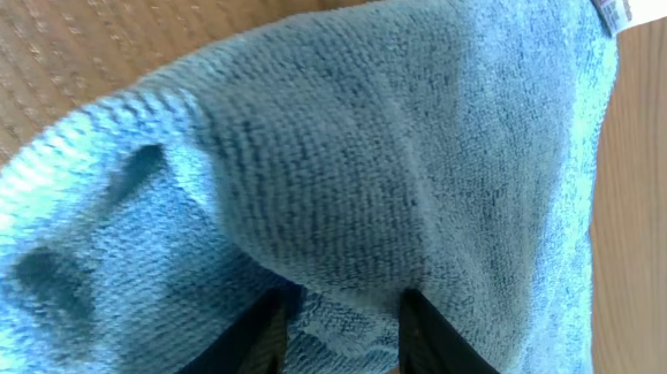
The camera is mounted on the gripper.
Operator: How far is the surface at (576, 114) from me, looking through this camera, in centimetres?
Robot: 13.0
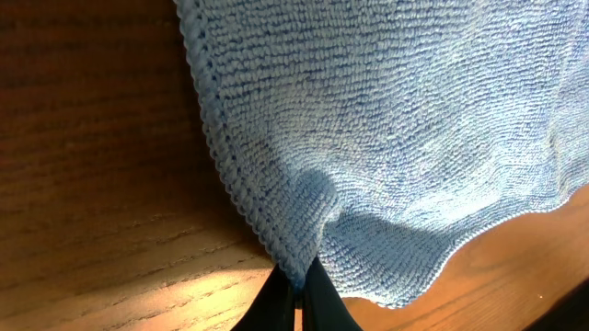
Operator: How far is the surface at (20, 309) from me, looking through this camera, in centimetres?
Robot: 6.9
